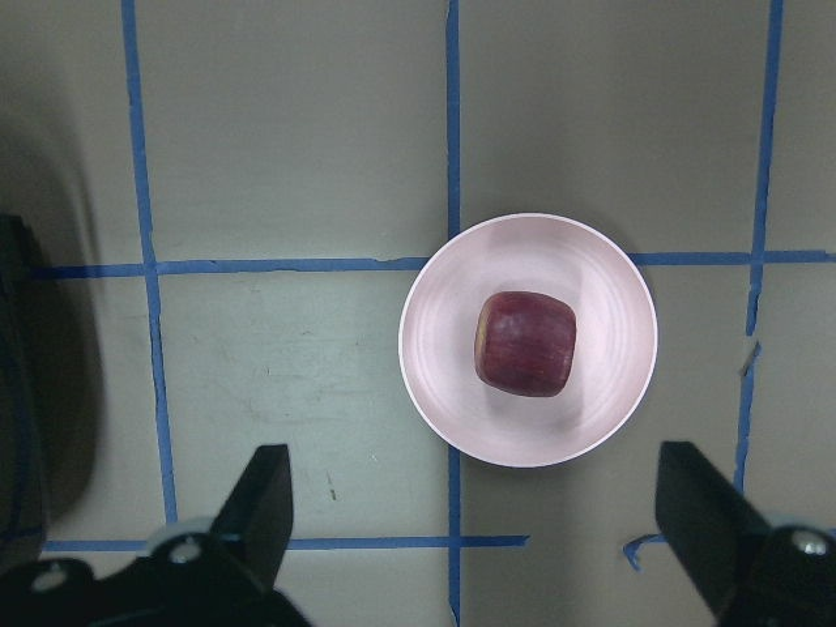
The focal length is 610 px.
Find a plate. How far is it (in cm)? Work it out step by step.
Location: (544, 254)
Edges: (411, 398), (644, 282)
Apparent size = √((644 − 411)² + (398 − 282)²) = 260 px
Physical size ≈ 19.7 cm
Depth = focal length × physical size ÷ apparent size = 610 × 19.7 ÷ 260 = 46.2 cm
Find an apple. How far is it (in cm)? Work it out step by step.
Location: (527, 329)
Edges: (517, 395), (532, 292)
Apparent size = √((532 − 517)² + (395 − 292)²) = 104 px
Physical size ≈ 7.2 cm
Depth = focal length × physical size ÷ apparent size = 610 × 7.2 ÷ 104 = 42.2 cm
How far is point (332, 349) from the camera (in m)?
0.492
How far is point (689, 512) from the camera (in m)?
0.127
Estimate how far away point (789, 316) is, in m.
0.490
